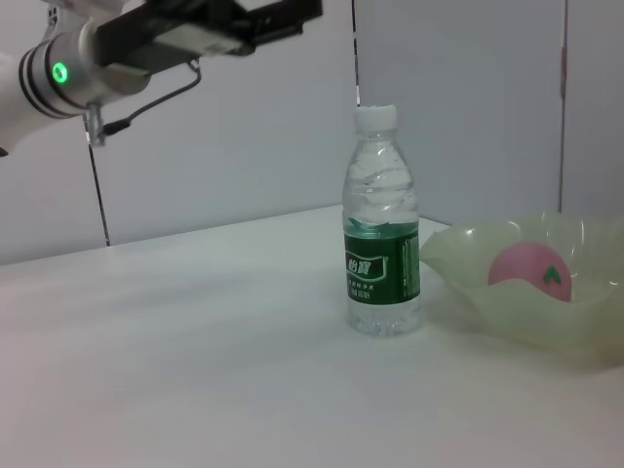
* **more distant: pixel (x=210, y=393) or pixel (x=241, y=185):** pixel (x=241, y=185)
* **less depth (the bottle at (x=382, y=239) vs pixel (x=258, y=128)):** bottle at (x=382, y=239)
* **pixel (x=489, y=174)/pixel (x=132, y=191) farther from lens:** pixel (x=132, y=191)
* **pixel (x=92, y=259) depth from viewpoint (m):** 0.746
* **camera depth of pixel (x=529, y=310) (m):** 0.406
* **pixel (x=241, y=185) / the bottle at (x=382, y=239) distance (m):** 0.482
